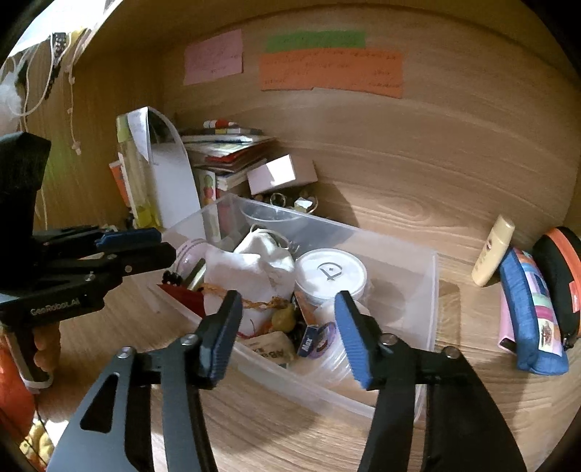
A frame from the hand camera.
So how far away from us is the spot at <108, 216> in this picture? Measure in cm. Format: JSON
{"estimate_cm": 34.7}

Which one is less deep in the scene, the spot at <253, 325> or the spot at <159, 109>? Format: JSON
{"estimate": "spot at <253, 325>"}

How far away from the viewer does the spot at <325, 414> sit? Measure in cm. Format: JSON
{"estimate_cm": 13.5}

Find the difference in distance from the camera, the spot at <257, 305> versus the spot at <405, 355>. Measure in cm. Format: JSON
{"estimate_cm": 9.3}

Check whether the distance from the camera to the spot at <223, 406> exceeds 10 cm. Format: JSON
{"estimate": true}

